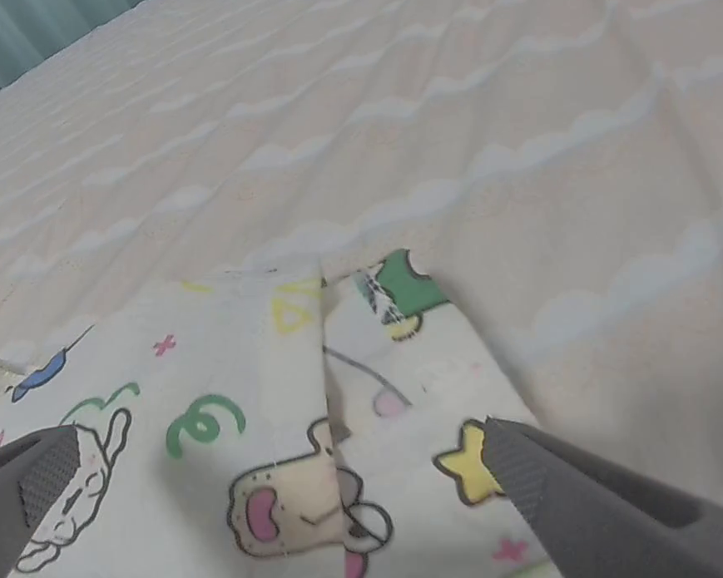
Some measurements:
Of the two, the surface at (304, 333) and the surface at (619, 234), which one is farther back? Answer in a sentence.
In terms of distance to the camera, between the surface at (304, 333) and the surface at (619, 234) the larger belongs to the surface at (619, 234).

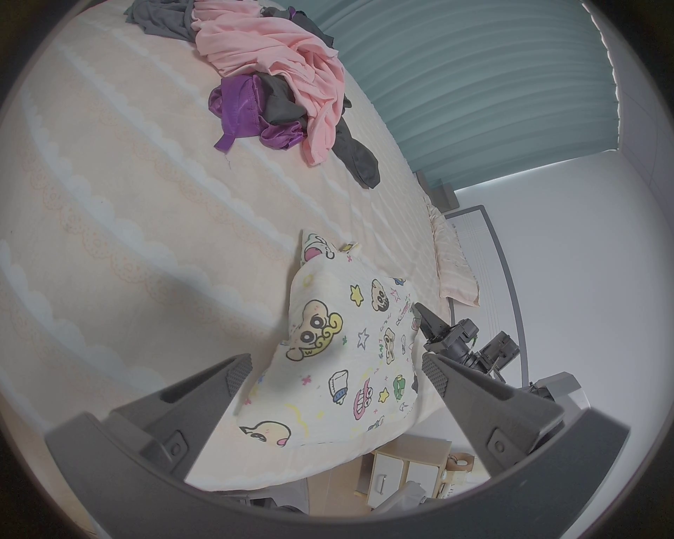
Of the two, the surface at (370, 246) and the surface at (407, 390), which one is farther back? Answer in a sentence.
In terms of distance to the camera, between the surface at (370, 246) and the surface at (407, 390) the larger belongs to the surface at (370, 246).

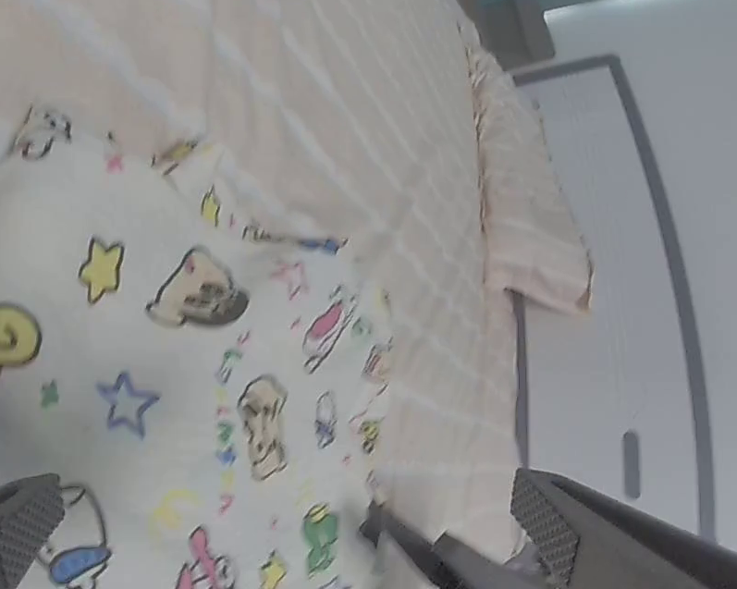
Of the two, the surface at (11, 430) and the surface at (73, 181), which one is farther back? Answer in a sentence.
In terms of distance to the camera, between the surface at (11, 430) and the surface at (73, 181) the larger belongs to the surface at (73, 181).

